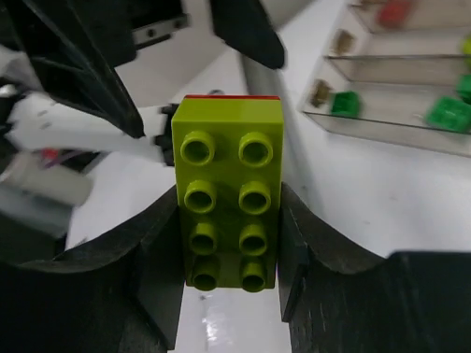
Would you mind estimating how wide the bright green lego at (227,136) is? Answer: Around 3.1 centimetres, I'd say.
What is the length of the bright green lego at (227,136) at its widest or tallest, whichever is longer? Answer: around 6.5 centimetres
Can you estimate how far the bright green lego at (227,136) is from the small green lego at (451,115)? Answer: Around 34.4 centimetres.
